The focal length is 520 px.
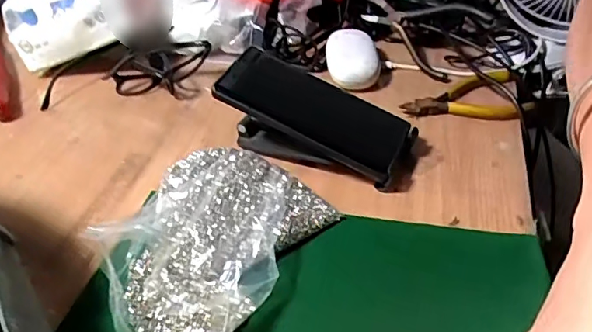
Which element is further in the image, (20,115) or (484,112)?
(20,115)

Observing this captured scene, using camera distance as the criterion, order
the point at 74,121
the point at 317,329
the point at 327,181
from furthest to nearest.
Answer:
the point at 74,121
the point at 327,181
the point at 317,329

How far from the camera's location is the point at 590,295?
152 mm

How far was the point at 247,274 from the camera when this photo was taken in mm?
359

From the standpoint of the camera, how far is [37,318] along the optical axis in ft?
1.096

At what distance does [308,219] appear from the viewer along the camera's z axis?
0.394 m

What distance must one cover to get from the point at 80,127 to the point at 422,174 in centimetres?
34.8

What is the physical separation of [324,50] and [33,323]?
0.401 m

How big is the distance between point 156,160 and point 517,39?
0.409 m

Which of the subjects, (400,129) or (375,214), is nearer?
(375,214)

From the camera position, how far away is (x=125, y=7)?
0.570m

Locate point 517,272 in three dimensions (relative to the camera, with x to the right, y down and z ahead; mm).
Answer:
(147, 71, 349)

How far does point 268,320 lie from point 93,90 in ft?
1.239

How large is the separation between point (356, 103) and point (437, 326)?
0.216 meters

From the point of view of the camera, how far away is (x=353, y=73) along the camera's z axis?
0.539m

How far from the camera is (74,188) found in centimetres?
47.0

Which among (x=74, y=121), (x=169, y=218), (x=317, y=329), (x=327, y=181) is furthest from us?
(x=74, y=121)

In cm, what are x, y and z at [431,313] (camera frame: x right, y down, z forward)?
(8.7, 9.5, 33.7)

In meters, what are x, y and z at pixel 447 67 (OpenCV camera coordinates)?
(0.164, -0.107, 0.567)

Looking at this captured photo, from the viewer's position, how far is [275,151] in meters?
0.467

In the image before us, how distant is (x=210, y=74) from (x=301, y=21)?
0.130 meters

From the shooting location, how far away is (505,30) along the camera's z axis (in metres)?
0.582

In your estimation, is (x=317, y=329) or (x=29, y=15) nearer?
(x=317, y=329)
